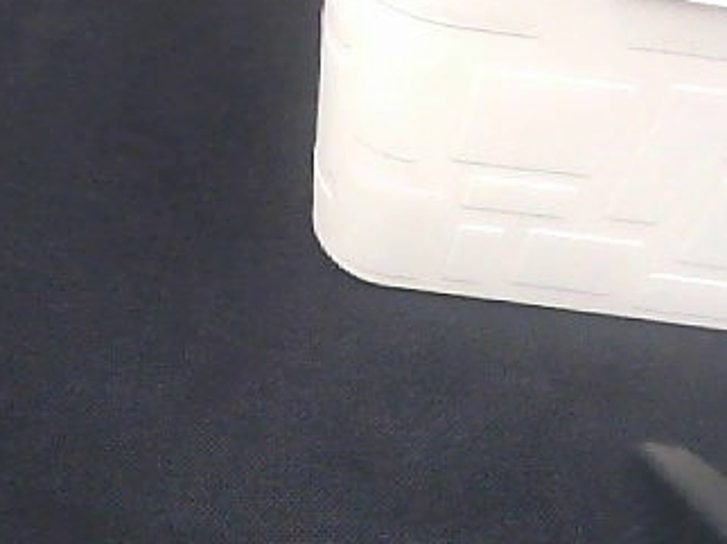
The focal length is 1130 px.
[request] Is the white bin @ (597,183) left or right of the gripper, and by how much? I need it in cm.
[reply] 10.2 centimetres to the right to line up with the white bin @ (597,183).
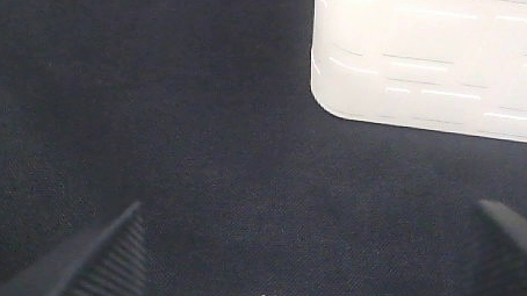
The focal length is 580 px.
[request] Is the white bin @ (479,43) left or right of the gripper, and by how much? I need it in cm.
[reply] 11.0 centimetres to the right to line up with the white bin @ (479,43).
